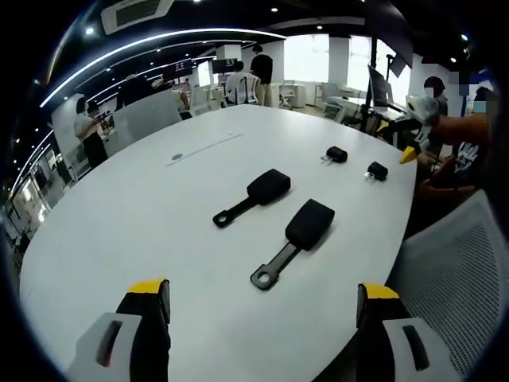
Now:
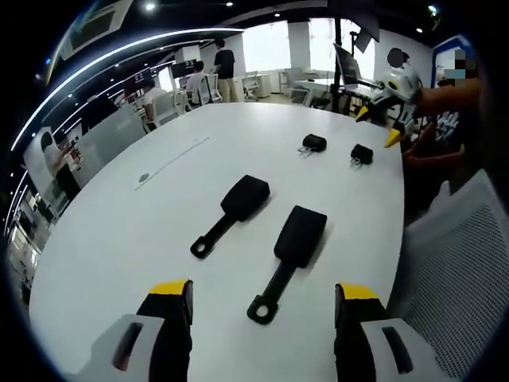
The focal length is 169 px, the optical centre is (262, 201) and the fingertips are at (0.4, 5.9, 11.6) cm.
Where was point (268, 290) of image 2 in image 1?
[273, 262]
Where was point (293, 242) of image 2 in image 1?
[302, 227]
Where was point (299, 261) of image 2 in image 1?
[305, 244]
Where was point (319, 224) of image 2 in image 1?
[327, 217]
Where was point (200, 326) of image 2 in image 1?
[205, 287]
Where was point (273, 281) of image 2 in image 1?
[279, 256]
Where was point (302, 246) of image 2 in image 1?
[309, 232]
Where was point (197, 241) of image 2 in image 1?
[220, 213]
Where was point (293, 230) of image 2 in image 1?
[304, 218]
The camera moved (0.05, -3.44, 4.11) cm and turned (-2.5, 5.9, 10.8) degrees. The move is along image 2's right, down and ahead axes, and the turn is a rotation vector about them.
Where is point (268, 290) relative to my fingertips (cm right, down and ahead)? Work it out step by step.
In image 1: (273, 262)
Lens distortion: too large to triangulate
Depth ~ 18.2 cm
Right of the camera ~ 0.7 cm
Down from the camera ~ 10.7 cm
Offset = (right, down, depth) - fingertips = (0.7, 10.7, 18.2) - (0.4, 5.9, 11.6) = (0.3, 4.8, 6.6) cm
Between the fingers? no
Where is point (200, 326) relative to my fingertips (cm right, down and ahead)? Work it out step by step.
In image 1: (205, 287)
Lens distortion: too large to triangulate
Depth ~ 15.7 cm
Right of the camera ~ -7.6 cm
Down from the camera ~ 15.5 cm
Offset = (right, down, depth) - fingertips = (-7.6, 15.5, 15.7) - (0.4, 5.9, 11.6) = (-8.0, 9.6, 4.1) cm
Between the fingers? no
